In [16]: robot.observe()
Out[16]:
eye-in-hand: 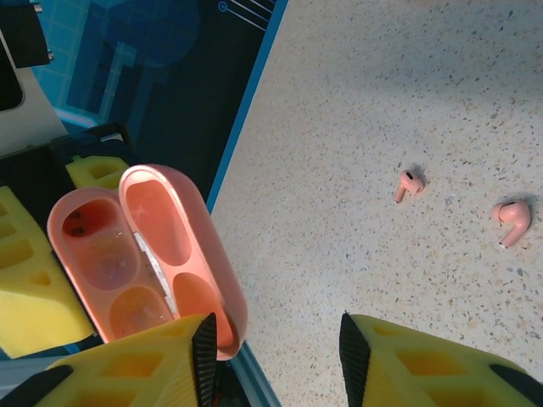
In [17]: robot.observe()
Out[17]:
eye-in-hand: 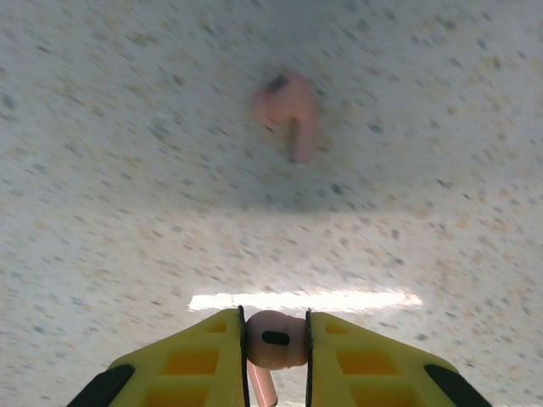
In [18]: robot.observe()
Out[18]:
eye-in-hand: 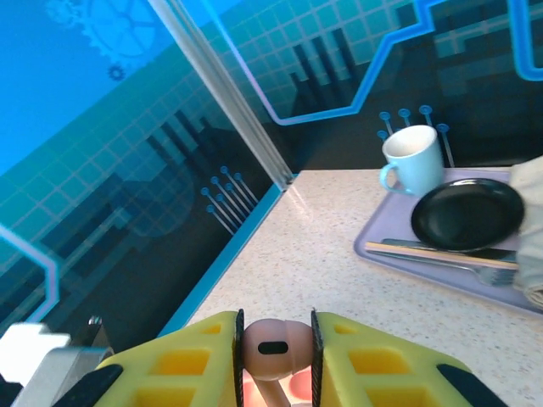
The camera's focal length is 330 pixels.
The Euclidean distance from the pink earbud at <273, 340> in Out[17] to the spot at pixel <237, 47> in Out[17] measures 10 cm.
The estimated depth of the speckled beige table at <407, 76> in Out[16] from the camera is 33 cm.
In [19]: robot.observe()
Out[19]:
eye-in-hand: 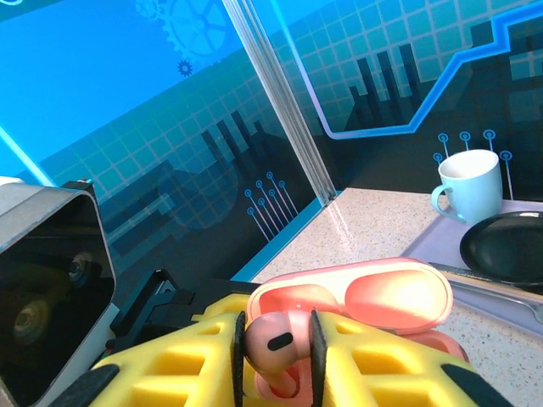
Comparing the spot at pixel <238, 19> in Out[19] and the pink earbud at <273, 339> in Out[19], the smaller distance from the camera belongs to the pink earbud at <273, 339> in Out[19].
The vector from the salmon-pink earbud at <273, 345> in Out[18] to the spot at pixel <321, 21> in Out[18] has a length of 58 cm.
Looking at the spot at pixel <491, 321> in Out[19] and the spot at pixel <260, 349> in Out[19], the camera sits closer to the spot at pixel <260, 349> in Out[19].
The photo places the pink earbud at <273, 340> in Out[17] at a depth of 8 cm.
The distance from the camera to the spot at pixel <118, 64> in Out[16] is 59 cm.
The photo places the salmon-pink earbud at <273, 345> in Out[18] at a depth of 8 cm.
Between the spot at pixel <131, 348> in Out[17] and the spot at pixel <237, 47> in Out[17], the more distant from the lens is the spot at pixel <131, 348> in Out[17].
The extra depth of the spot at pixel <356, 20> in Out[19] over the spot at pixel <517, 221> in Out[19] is 8 cm.
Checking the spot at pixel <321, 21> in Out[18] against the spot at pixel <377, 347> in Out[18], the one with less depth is the spot at pixel <377, 347> in Out[18].
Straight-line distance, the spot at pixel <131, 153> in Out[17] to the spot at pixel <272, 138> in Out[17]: 6 cm.
